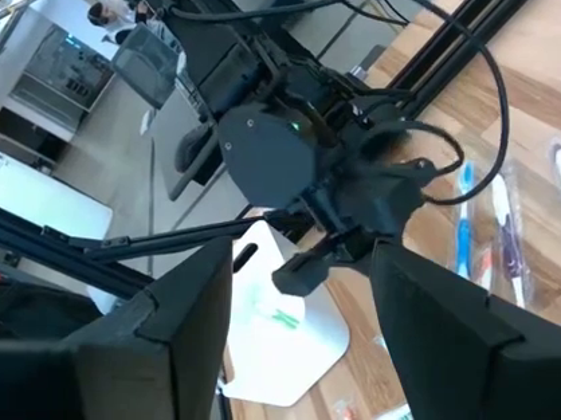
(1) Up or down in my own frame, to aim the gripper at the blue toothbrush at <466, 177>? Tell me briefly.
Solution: Go down.
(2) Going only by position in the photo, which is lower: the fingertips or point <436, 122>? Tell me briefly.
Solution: In the photo, the fingertips appear lower than point <436, 122>.
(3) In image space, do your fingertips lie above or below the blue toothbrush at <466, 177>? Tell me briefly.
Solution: The fingertips appear below the blue toothbrush at <466, 177> in the picture.
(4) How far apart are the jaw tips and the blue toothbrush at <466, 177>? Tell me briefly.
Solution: 410 mm from the fingertips.
